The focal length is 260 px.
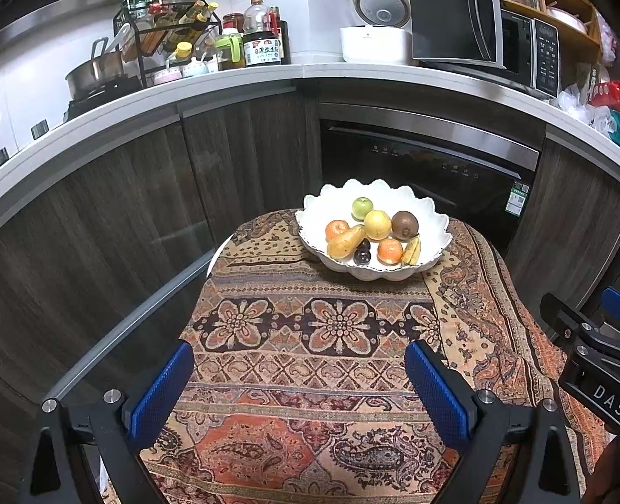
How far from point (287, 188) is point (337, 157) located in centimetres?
17.4

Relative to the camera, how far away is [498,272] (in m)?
0.42

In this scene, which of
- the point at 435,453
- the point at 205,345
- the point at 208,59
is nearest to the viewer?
the point at 435,453

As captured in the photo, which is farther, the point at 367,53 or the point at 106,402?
the point at 367,53

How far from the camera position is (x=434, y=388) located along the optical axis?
0.08 metres

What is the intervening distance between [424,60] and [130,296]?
3.172 feet

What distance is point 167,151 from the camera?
0.41 metres

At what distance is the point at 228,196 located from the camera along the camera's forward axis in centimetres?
58.1

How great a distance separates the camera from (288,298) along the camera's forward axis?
408 millimetres

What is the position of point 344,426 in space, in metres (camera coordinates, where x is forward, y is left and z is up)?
(0.247, -0.041, -0.195)

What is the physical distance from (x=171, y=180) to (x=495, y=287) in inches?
25.28

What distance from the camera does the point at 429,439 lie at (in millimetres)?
221

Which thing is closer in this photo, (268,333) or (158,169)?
(268,333)

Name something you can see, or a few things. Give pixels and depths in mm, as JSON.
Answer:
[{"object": "white scalloped bowl", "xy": [437, 238], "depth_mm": 443}, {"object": "yellow apple", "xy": [376, 225], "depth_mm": 471}, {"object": "patterned cloth", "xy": [324, 404], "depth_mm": 271}, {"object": "small yellow starfruit", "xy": [412, 252], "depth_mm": 421}, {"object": "pear", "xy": [344, 243], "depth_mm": 428}, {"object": "green apple", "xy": [363, 207], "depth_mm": 528}]

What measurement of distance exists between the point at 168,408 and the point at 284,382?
0.25m

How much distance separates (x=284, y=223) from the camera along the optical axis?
1.880 ft

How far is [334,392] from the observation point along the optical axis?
0.28 meters

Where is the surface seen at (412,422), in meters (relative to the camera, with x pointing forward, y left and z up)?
(0.241, -0.122, -0.196)
